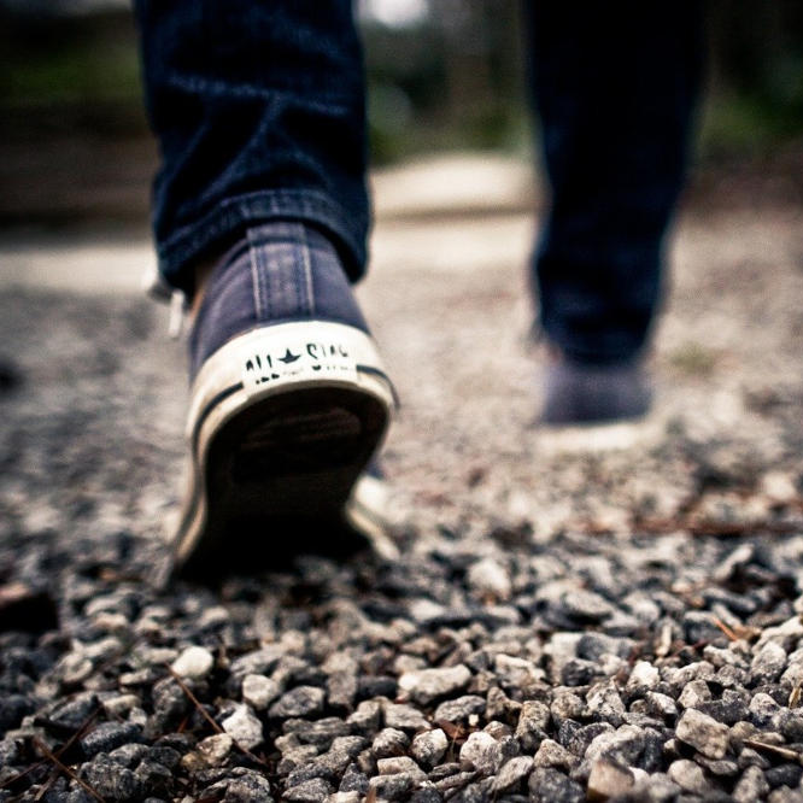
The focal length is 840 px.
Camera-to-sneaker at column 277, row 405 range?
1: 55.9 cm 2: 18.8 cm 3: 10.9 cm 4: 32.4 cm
4
